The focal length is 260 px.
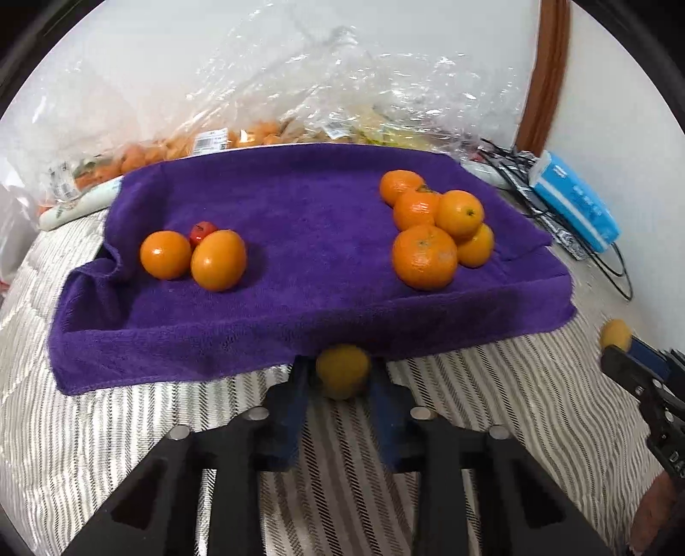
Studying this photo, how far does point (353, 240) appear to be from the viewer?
18.6 cm

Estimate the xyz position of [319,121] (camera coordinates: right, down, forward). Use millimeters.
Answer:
(-24, -215, 270)

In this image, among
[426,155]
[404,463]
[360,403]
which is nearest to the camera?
[404,463]

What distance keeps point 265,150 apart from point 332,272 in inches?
6.15

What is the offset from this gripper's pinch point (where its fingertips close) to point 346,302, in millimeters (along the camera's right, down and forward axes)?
(5, -31, 19)

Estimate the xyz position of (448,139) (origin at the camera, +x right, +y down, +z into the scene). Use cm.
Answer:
(13.2, -19.0, 25.7)

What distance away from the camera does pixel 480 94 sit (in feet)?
0.95

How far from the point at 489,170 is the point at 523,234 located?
175 mm

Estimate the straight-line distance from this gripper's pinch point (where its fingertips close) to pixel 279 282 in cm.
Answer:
6.1

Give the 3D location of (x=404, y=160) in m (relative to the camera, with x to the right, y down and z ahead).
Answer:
(0.071, -0.148, 0.253)

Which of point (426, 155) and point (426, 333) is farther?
point (426, 155)

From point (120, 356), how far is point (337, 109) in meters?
0.33

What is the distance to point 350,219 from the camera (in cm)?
20.3

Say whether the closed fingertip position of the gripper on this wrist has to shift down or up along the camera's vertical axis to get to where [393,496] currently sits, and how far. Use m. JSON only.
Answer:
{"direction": "down", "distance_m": 0.053}

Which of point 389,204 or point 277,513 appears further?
point 389,204

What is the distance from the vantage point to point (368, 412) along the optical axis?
0.12 m

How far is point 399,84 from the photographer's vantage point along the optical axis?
0.875ft

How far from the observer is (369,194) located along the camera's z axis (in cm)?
23.3

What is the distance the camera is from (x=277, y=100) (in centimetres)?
27.0

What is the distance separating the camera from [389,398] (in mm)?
89

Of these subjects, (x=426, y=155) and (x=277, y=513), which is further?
(x=426, y=155)

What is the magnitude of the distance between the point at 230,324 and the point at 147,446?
0.272 feet

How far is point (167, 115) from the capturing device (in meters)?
0.25

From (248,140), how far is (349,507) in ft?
1.13

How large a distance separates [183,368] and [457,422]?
13.4 cm

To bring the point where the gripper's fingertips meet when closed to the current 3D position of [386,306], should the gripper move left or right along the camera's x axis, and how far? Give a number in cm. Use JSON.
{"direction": "right", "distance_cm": 2.0}

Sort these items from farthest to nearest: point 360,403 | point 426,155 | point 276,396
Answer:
point 426,155
point 360,403
point 276,396
